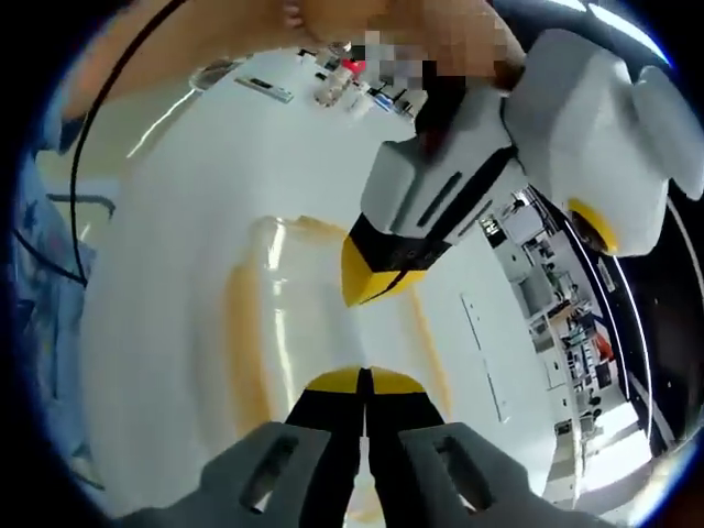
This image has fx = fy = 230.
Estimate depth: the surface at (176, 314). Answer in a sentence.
The surface at (176, 314) sits about 5.0 in away.
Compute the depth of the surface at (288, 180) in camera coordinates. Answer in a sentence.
I'd estimate 11.4 in.
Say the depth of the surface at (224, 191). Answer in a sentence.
It's 8.3 in away.
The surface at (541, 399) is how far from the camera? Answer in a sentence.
That's 22.0 in.
